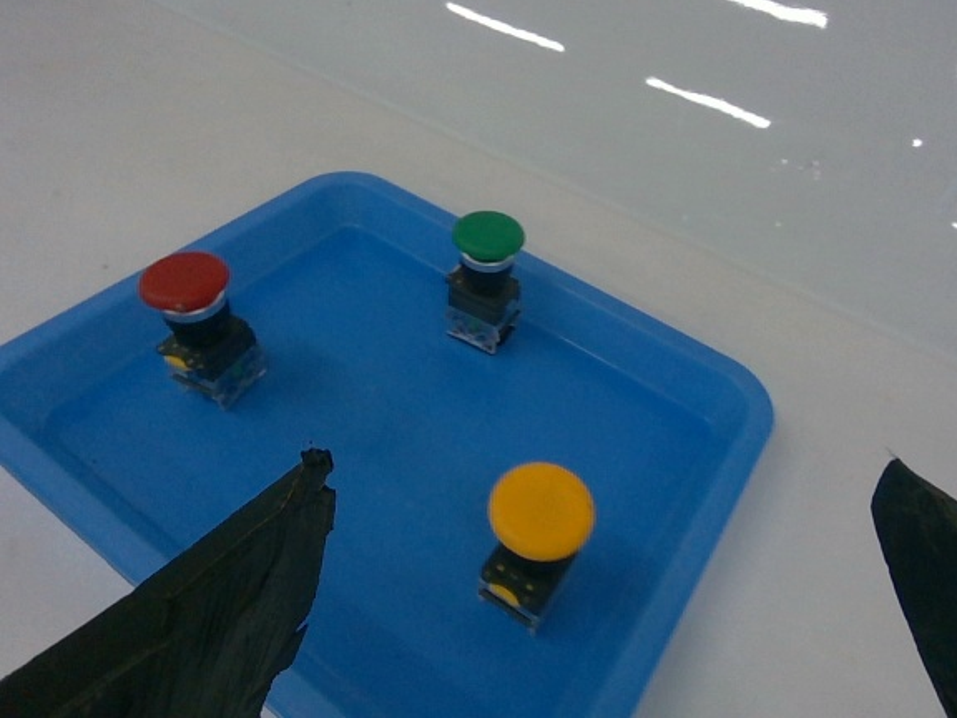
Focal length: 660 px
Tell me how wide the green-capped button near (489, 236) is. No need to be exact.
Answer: 37 mm
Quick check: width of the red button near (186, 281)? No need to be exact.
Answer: 38 mm
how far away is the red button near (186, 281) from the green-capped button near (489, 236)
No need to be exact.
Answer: 146 mm
